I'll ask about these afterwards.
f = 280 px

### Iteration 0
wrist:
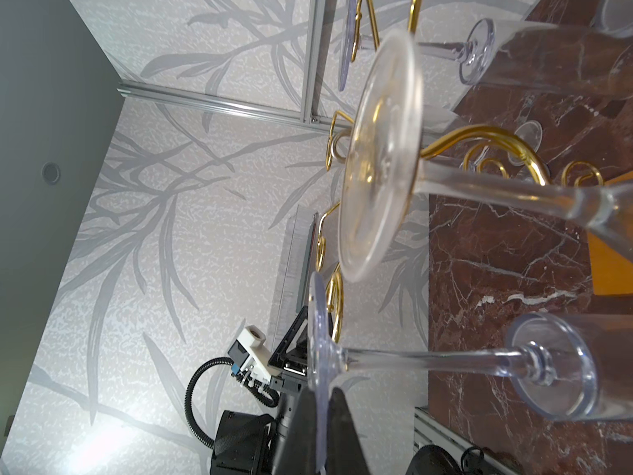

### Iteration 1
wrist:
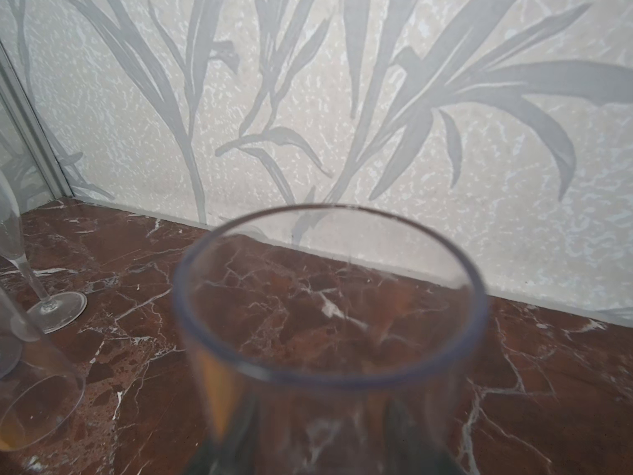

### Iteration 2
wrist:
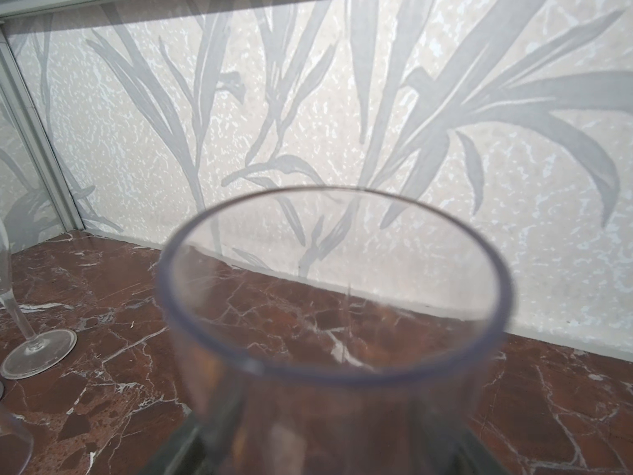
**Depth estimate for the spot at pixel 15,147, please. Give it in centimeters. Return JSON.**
{"estimate_cm": 58.0}

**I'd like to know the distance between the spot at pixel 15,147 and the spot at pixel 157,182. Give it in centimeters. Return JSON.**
{"estimate_cm": 32.4}

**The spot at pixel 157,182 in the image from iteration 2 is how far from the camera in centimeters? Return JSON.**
{"estimate_cm": 54.0}

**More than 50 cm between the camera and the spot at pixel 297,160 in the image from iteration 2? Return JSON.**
{"estimate": false}

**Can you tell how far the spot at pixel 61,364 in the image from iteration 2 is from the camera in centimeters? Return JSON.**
{"estimate_cm": 32.4}

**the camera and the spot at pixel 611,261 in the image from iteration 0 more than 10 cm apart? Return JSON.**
{"estimate": true}

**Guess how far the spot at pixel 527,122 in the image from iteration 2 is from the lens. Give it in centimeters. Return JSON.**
{"estimate_cm": 29.7}

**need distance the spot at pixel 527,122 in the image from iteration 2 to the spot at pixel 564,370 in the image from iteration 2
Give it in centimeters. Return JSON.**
{"estimate_cm": 25.2}

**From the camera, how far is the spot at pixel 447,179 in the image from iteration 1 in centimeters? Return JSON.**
{"estimate_cm": 38.8}

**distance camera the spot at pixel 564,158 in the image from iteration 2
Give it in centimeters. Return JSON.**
{"estimate_cm": 29.7}

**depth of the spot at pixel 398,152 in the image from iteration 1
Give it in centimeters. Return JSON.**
{"estimate_cm": 39.3}

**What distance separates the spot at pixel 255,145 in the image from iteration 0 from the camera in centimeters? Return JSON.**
{"estimate_cm": 86.4}

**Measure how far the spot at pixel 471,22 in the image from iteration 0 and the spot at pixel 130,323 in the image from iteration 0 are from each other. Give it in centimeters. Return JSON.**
{"estimate_cm": 100.1}

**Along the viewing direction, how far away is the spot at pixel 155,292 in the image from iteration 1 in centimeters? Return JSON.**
{"estimate_cm": 39.8}

